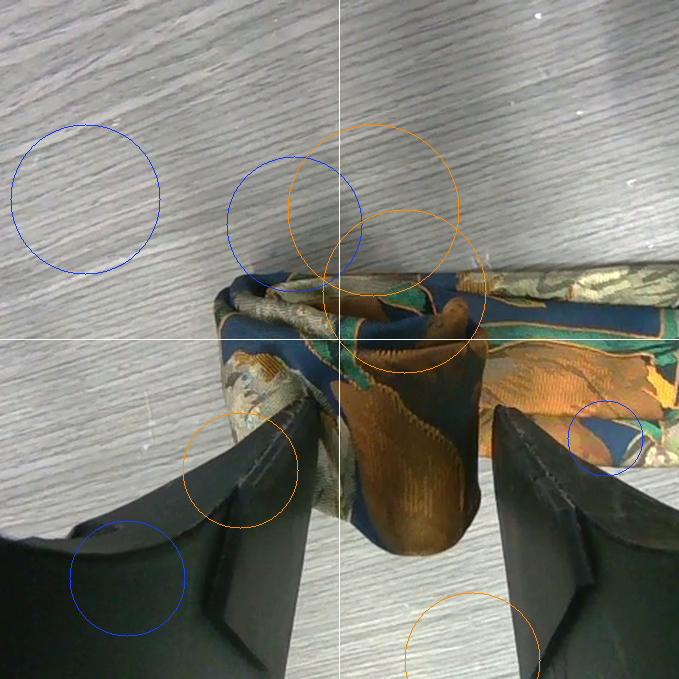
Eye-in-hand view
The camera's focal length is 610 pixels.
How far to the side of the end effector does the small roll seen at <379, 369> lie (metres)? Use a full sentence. The lateral offset of the small roll seen at <379, 369> from the gripper fingertips is 0.004 metres left.
